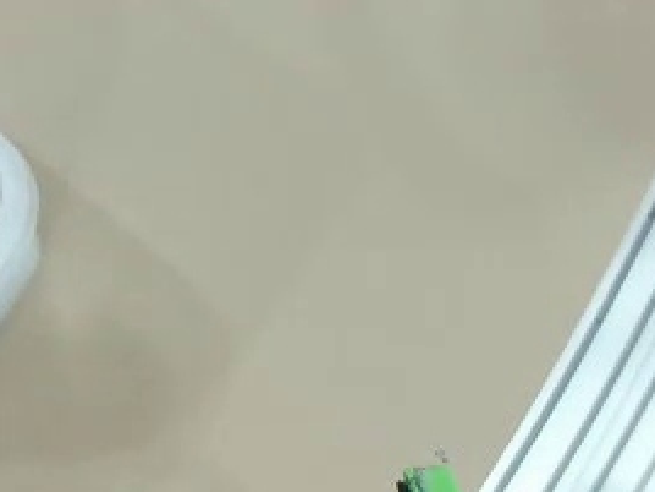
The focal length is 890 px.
What's the camera depth reading for the spot at x=240, y=67? Use centimeters.
Answer:
46.9
What's the depth to the spot at x=204, y=167? Use centimeters.
Answer:
45.5
Estimate the distance that separates the spot at x=551, y=77 and the spot at x=309, y=363. Use centimeters.
Answer:
20.7
Range to the spot at x=504, y=419? Use centimeters.
Answer:
44.0
Work out how far the spot at x=622, y=485 is from the camera's viewpoint. Use centimeters.
Answer:
58.8
How far off is the spot at x=353, y=204 from whoever took this picture? Use centimeters.
Answer:
45.7
Is the spot at x=551, y=77 less than 30 cm from the camera?
Answer:
No
How distant is the spot at x=504, y=419 from the spot at x=622, y=485? Use centimeters.
Answer:
20.6
